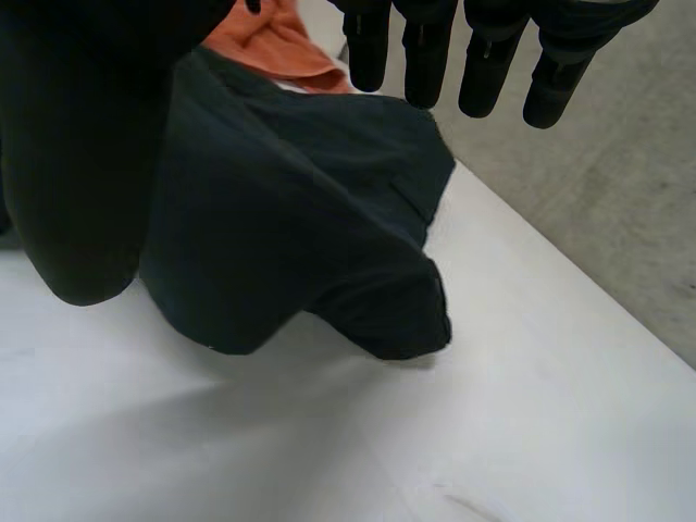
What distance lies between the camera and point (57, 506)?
13.8cm

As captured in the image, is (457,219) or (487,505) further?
(457,219)

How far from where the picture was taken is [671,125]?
0.55m

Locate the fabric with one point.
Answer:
(295, 218)

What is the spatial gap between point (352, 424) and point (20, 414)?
0.14 metres

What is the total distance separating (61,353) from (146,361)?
3.2 centimetres

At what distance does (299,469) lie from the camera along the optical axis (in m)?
0.18

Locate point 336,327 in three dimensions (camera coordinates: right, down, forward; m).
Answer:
(-0.005, 0.042, 0.256)

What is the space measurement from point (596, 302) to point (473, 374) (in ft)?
1.14

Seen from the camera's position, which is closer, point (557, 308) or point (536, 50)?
point (557, 308)

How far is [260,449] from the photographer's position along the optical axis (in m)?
0.18

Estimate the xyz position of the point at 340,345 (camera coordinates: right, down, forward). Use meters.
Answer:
(-0.002, 0.052, 0.252)

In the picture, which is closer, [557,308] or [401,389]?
[401,389]

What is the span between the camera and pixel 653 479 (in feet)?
1.00

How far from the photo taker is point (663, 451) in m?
0.34

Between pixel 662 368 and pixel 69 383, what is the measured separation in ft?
1.90

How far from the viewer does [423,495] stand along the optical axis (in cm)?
20.3

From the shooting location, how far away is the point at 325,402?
0.711 ft
